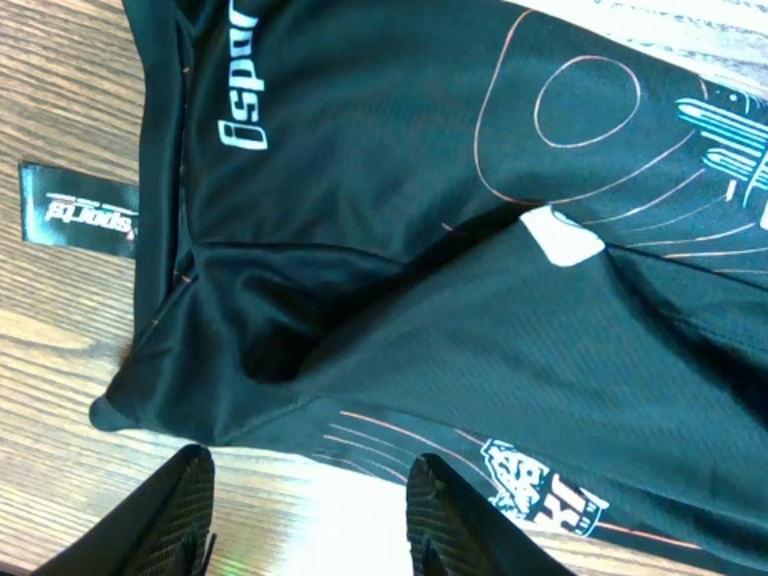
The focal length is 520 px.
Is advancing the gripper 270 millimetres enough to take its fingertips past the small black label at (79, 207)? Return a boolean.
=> True
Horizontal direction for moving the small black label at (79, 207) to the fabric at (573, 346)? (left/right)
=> right
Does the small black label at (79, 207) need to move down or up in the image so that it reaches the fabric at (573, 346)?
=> down
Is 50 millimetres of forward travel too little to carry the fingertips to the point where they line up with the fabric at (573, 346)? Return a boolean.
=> True
